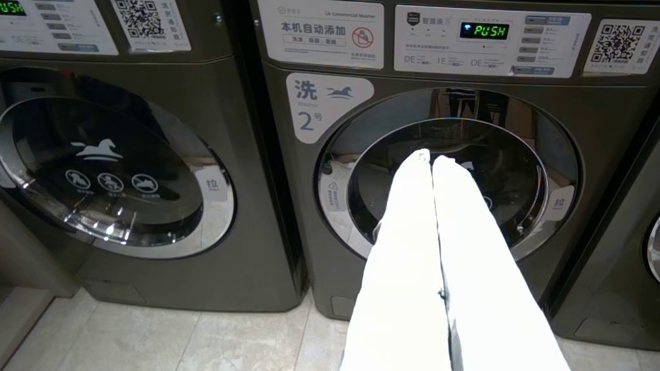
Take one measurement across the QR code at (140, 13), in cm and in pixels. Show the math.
True span ~ 5.7 cm
Opposite edges: (139, 37), (141, 0)
Span in pixels = sqrt((141 - 139)**2 + (37 - 0)**2) = 37 px
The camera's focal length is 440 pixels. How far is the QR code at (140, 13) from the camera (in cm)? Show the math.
Distance = focal length * true span / span in pixels = 440 * 5.7 / 37 = 67.8 cm
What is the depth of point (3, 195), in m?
1.001
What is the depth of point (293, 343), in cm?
128.0
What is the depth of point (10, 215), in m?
1.093
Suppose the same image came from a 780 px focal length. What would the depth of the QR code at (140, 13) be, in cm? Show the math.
Distance = focal length * true span / span in pixels = 780 * 5.7 / 37 = 120.2 cm
